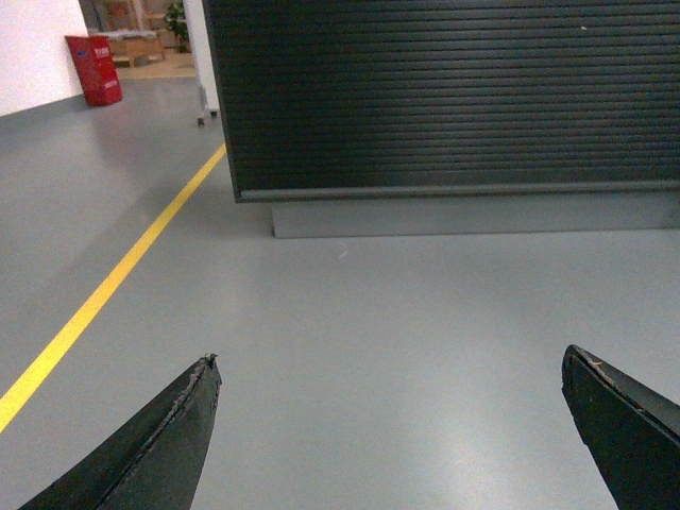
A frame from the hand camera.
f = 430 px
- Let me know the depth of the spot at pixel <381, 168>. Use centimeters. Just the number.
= 117.7
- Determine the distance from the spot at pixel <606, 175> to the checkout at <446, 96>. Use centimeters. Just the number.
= 51.6
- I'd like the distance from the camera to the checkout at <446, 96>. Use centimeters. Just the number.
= 108.9
